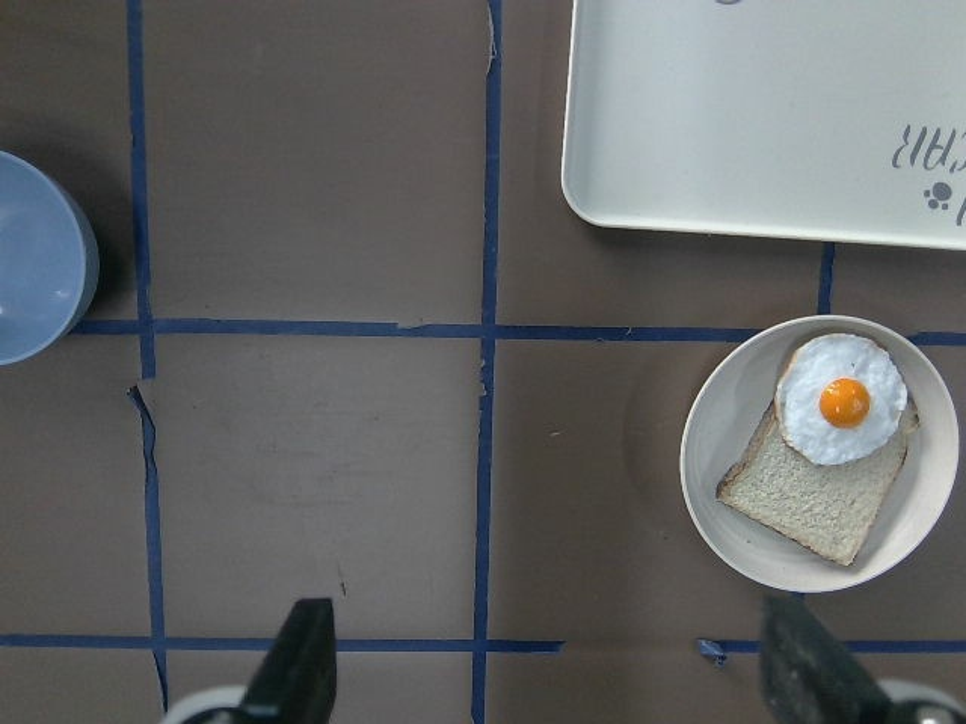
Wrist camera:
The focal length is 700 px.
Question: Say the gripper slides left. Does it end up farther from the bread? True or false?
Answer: True

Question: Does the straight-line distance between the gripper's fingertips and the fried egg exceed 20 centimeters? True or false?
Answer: True

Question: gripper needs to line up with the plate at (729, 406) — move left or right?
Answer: Right

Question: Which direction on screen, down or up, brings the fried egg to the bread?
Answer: Down

